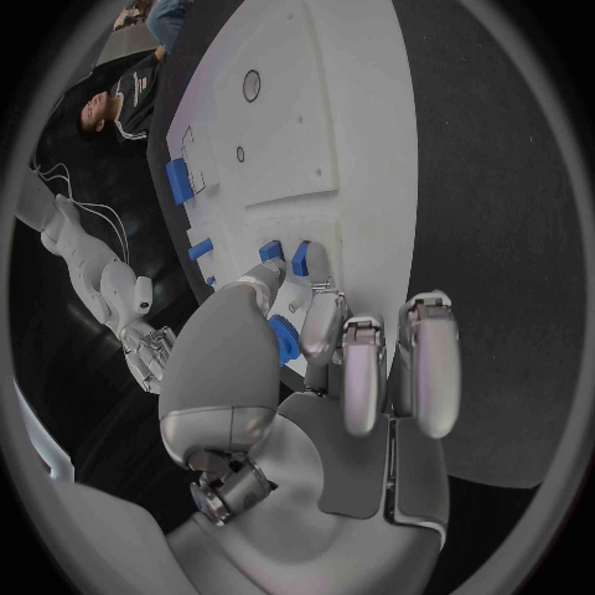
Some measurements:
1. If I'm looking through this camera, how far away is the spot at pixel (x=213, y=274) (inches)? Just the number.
11.5
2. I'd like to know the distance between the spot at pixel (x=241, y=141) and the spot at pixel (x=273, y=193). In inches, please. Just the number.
2.1
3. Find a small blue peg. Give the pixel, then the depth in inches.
(x=211, y=280), 11.3 inches
